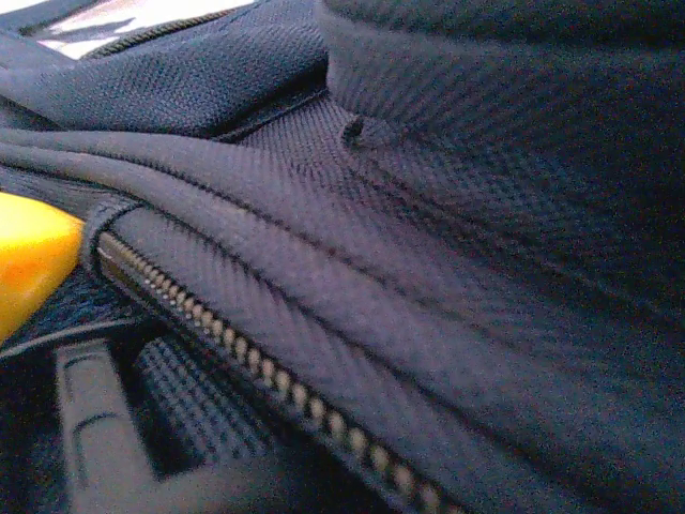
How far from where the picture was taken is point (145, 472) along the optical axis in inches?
2.40

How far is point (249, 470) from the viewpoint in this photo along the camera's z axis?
0.186ft

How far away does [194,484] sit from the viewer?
2.06 inches

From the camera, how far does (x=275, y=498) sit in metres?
0.055

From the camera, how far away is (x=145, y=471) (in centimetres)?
6.1
